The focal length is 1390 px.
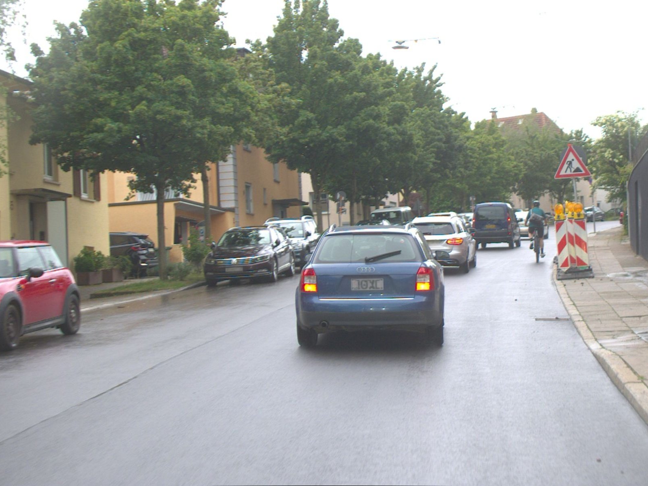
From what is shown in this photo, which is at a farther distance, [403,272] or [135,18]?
[135,18]

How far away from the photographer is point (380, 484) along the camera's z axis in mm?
7856

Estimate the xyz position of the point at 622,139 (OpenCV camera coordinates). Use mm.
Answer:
(13724, -4714, 63870)

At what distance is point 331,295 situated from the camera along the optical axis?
1522 cm

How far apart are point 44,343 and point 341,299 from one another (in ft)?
14.9

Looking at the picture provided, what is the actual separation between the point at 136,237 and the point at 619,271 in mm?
21356

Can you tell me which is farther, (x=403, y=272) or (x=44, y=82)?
(x=44, y=82)

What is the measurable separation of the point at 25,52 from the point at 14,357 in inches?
638

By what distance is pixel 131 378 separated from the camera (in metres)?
13.4

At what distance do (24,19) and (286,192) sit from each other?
3582 cm

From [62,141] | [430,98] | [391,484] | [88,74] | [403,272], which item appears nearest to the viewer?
[391,484]

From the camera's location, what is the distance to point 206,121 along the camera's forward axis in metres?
35.5

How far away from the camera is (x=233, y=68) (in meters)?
36.3

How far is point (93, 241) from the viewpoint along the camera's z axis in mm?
43115

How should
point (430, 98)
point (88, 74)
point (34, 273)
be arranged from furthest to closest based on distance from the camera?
point (430, 98), point (88, 74), point (34, 273)

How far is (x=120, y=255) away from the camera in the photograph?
44294 millimetres

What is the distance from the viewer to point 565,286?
26.0m

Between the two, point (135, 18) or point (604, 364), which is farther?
point (135, 18)

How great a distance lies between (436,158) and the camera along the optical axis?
71356 millimetres

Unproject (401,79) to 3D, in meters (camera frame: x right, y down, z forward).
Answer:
(3.60, -7.50, 64.08)

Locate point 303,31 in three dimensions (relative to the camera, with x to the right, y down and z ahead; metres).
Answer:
(-0.85, -8.60, 56.75)

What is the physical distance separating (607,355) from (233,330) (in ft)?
17.8

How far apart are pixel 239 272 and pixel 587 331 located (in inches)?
726
